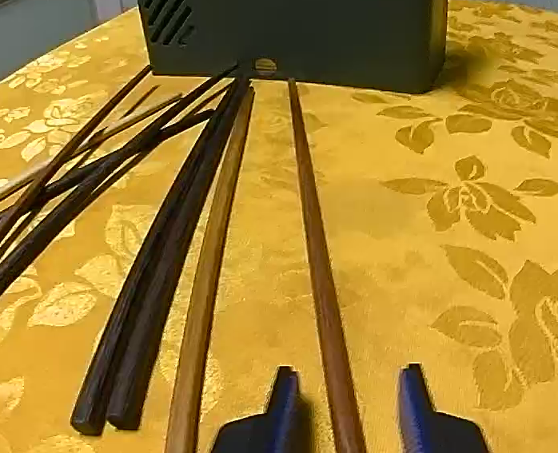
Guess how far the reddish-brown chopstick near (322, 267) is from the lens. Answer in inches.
6.5 in
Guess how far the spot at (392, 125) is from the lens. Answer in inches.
9.7 in
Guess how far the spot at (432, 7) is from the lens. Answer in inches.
9.8 in
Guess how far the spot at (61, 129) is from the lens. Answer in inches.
11.9 in
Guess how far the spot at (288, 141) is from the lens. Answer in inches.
9.6 in
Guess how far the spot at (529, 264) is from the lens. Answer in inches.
6.2 in
